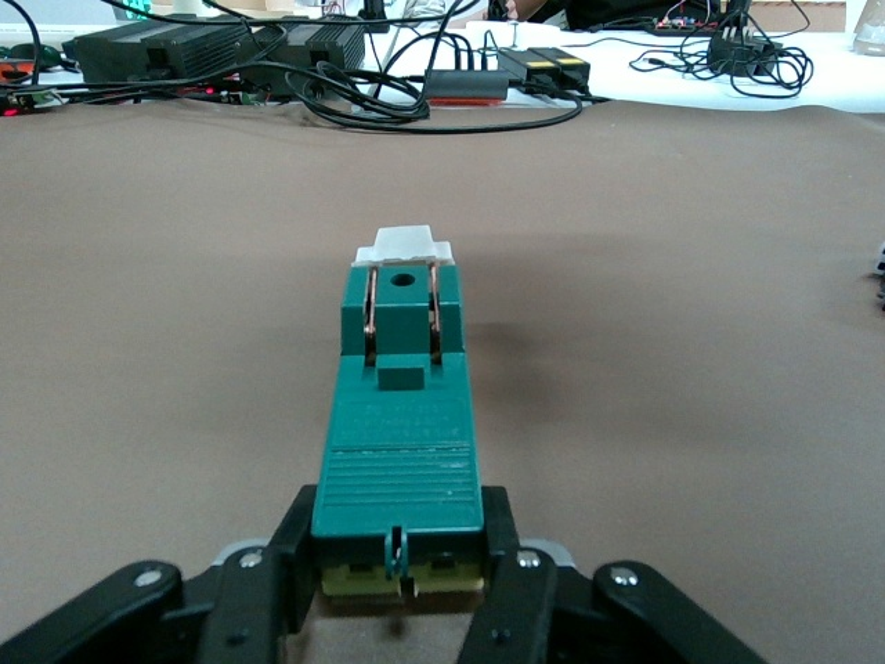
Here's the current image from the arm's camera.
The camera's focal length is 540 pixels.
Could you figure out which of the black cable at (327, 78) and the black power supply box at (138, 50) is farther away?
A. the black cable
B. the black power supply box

B

